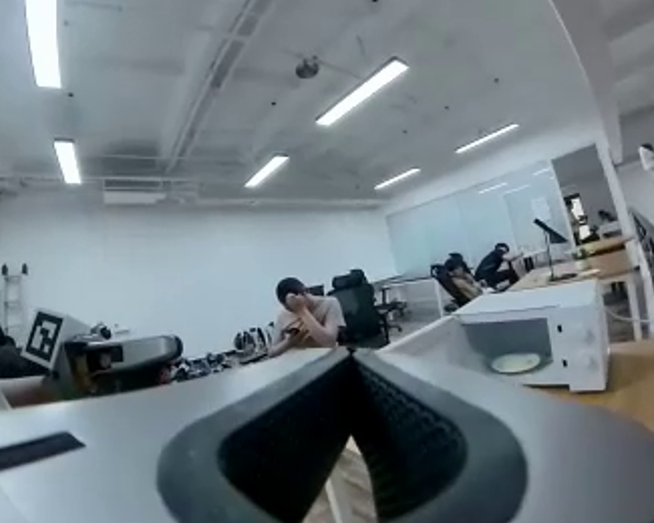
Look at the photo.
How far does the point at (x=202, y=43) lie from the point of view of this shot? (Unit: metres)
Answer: 2.23
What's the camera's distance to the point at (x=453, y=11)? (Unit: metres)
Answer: 2.38
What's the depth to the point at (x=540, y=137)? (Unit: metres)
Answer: 4.41
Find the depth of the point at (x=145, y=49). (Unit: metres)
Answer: 2.20
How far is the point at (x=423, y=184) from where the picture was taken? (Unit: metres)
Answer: 6.21
